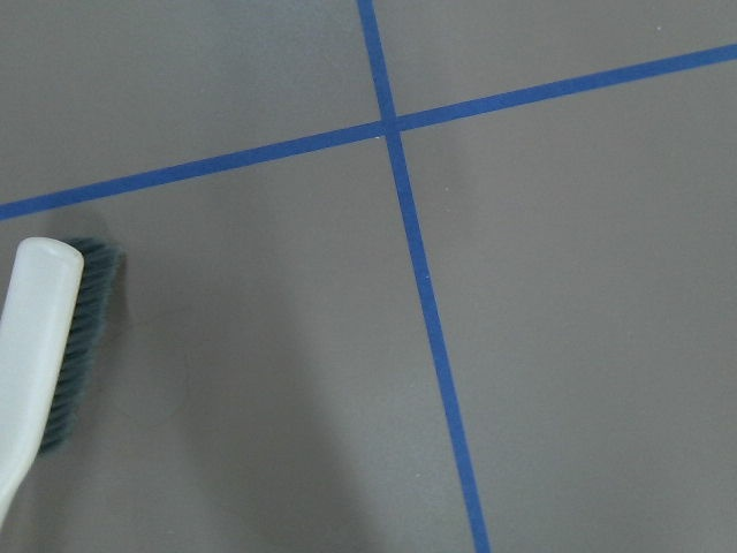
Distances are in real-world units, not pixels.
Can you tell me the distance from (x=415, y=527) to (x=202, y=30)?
35.9 centimetres

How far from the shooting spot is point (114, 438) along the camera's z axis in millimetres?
359

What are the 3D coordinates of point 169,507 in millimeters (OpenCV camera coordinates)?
(-136, 158, 361)

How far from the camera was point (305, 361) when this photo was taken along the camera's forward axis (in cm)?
35.6

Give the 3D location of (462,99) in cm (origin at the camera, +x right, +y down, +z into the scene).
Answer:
(6.0, -11.5, 34.8)

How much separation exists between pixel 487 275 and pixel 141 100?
25.6 cm

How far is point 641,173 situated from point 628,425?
6.62 inches

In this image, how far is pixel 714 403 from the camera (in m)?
0.36

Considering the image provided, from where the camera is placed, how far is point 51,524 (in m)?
0.36

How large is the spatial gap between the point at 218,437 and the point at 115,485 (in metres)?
0.08

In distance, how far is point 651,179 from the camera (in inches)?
13.78

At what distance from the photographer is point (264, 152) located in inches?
13.77

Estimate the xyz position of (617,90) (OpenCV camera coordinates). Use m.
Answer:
(0.162, -0.121, 0.348)

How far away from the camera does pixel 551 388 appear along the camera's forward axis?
356mm

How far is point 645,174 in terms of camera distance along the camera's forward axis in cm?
35.0

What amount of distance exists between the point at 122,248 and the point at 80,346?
0.07 meters

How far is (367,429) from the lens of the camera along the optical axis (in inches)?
14.09

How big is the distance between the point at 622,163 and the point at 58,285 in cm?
35.6
